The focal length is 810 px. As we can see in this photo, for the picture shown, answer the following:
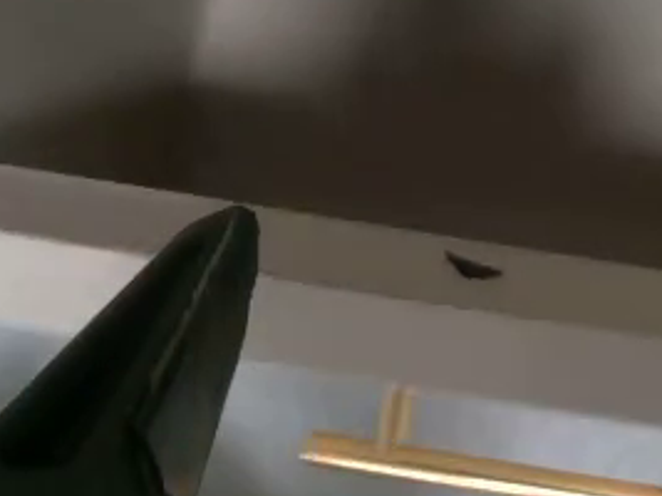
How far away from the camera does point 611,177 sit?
1.075 ft

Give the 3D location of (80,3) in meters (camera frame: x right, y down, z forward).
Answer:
(-0.077, -0.078, 0.280)

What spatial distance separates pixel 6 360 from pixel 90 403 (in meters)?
0.700

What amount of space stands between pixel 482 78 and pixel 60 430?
282 millimetres

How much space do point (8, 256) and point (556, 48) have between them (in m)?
0.230

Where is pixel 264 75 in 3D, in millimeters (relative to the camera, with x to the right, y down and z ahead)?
(-26, -74, 361)

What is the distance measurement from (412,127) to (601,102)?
0.266 ft

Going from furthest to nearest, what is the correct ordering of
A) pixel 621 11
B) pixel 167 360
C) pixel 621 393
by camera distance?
pixel 621 11 → pixel 621 393 → pixel 167 360

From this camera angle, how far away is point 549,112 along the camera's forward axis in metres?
0.335

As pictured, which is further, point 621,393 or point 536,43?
point 536,43

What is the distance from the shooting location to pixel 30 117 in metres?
0.268

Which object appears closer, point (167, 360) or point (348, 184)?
point (167, 360)

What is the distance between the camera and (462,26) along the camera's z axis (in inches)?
13.53

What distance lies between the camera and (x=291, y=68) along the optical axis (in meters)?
0.359

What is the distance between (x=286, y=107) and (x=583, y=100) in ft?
0.417

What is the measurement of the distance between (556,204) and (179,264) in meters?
0.253

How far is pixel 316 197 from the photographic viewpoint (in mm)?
358

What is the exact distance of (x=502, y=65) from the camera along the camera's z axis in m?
0.340

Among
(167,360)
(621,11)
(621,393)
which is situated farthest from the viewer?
(621,11)

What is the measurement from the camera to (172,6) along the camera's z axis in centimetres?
33.3

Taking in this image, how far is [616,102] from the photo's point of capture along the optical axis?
1.071 feet

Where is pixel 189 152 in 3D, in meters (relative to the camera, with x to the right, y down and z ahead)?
(-0.057, -0.040, 0.363)

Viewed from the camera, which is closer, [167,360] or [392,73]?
[167,360]
